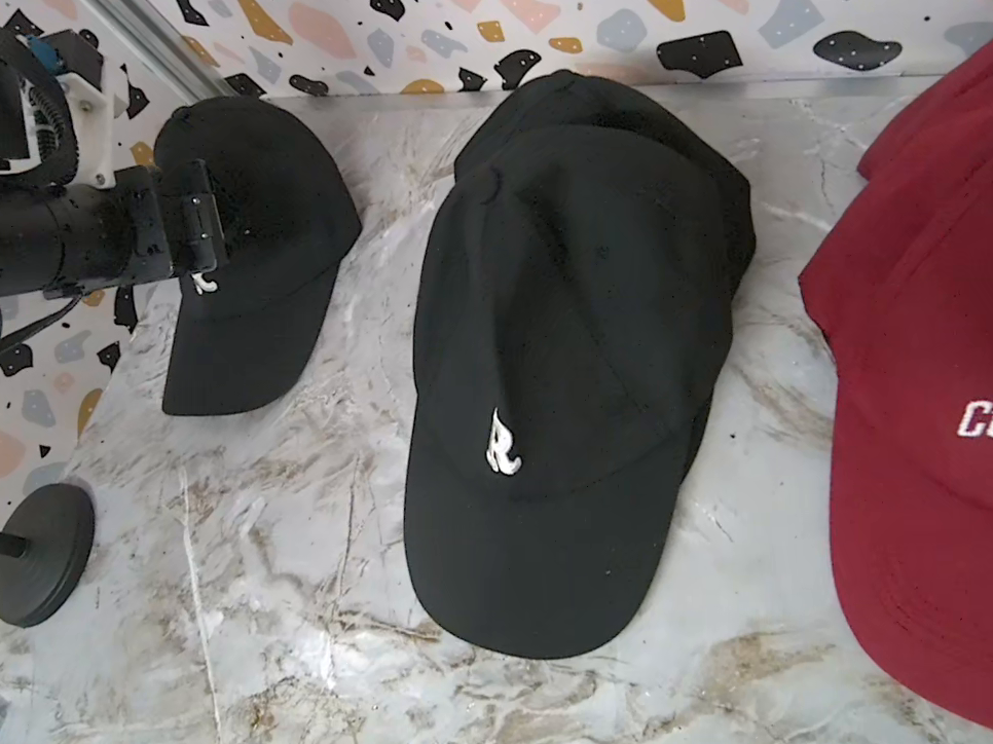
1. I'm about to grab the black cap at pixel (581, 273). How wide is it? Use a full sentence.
For the black cap at pixel (581, 273), the width is 181 millimetres.
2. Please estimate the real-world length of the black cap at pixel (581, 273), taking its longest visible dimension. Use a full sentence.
The maximum extent of the black cap at pixel (581, 273) is roughly 263 millimetres.
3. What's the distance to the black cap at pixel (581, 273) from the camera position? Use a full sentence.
Measured from the camera, the black cap at pixel (581, 273) is 356 millimetres away.
